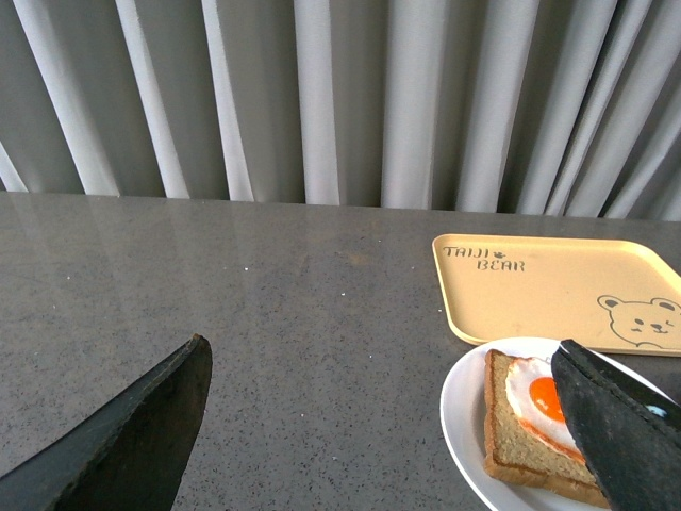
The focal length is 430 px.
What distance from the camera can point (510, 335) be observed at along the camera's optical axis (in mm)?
448

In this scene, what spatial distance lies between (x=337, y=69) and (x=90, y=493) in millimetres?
611

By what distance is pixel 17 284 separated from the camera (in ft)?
1.777

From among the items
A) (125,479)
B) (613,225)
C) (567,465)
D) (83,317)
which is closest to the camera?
(125,479)

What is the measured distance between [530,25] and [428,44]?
4.97 inches

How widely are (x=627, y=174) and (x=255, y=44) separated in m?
0.593

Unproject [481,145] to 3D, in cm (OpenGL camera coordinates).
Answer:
(21.4, 17.5, -64.0)

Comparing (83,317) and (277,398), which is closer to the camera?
(277,398)

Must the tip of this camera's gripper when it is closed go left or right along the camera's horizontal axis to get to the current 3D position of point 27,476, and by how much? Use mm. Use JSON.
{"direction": "left", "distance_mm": 53}

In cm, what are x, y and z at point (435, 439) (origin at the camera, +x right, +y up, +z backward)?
(7.9, -14.7, -34.9)

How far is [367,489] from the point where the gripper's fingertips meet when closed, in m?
0.254

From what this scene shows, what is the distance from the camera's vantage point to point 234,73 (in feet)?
1.953

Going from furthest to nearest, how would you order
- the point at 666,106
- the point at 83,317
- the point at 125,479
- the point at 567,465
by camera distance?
the point at 666,106 → the point at 83,317 → the point at 567,465 → the point at 125,479

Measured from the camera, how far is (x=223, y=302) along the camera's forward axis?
1.648 ft

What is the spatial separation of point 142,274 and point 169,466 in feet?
1.739

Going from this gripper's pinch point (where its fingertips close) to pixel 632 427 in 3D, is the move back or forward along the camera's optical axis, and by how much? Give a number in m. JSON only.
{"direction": "back", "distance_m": 0.026}

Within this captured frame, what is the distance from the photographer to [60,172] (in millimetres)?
769

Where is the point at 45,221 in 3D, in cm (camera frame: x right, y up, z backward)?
(-48.5, 6.4, -69.1)

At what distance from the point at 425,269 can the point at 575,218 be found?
1.008 ft

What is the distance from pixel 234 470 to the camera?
321 mm

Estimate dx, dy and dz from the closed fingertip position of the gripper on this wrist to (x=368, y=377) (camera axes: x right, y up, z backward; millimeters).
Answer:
(18, -89, -300)

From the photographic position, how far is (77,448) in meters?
0.064

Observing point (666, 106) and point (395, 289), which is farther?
point (666, 106)

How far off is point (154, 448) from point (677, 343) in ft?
1.749

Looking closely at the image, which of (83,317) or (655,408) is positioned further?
(83,317)

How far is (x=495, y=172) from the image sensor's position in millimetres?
659

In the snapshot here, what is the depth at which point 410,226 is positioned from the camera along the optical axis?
0.670 m
